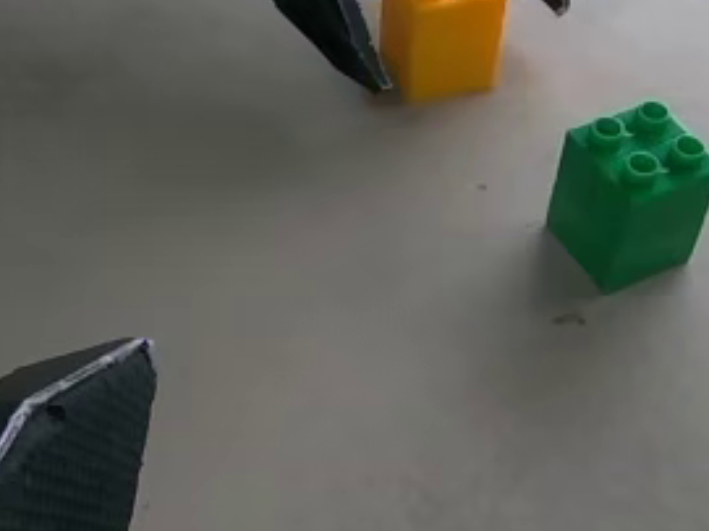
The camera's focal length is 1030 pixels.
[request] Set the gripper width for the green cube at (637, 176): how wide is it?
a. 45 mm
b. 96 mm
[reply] a
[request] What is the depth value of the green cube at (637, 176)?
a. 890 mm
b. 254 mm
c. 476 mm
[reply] b
